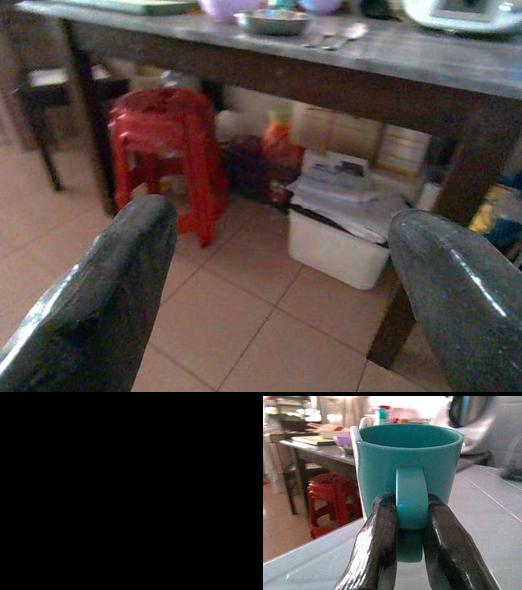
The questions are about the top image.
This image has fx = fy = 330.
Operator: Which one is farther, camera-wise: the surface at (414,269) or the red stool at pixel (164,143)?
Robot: The red stool at pixel (164,143).
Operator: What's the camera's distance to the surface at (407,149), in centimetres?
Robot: 104.8 centimetres.
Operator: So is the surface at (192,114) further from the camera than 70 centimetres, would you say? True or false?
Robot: True.
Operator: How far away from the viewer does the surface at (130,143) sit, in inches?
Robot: 37.1 inches.
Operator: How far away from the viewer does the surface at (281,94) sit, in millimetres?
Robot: 592 millimetres.
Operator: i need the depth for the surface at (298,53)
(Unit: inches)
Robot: 20.5 inches.
